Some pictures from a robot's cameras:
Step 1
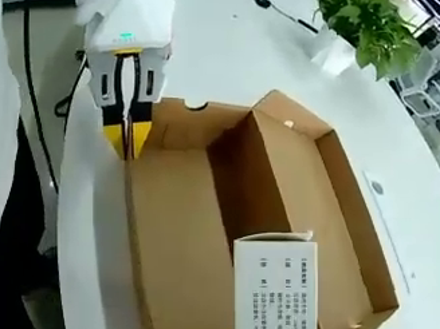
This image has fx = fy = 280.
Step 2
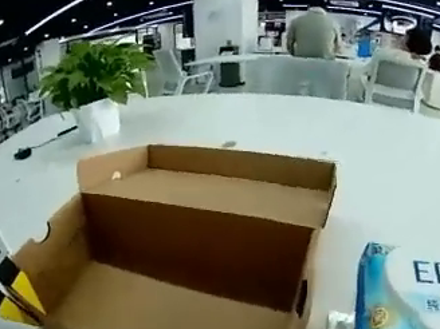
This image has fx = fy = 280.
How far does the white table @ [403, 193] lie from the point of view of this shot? 16.4 inches
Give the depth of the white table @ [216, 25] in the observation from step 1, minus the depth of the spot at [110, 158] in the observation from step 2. 12.5 inches
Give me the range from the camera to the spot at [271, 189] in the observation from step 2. 13.8 inches
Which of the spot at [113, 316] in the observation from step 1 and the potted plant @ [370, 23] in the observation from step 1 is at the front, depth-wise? the spot at [113, 316] in the observation from step 1
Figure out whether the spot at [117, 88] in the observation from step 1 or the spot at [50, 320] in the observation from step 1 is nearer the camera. the spot at [117, 88] in the observation from step 1
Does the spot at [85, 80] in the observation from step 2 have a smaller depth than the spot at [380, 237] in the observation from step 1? nope
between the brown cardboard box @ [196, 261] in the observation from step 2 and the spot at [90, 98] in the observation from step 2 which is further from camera the spot at [90, 98] in the observation from step 2
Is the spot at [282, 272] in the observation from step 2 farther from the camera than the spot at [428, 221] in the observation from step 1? nope
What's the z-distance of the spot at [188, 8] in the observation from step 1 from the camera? 28.3 inches
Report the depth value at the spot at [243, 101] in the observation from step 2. 42.3 inches
